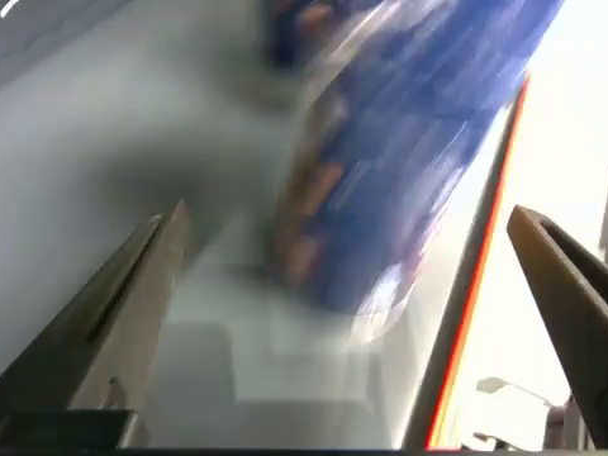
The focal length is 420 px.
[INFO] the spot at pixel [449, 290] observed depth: 0.207 m.
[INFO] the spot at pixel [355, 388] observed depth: 0.178 m.
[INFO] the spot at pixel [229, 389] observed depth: 0.176 m.
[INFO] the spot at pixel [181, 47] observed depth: 0.308 m.
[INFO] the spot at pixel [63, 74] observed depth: 0.280 m.
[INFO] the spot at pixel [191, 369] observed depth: 0.180 m.
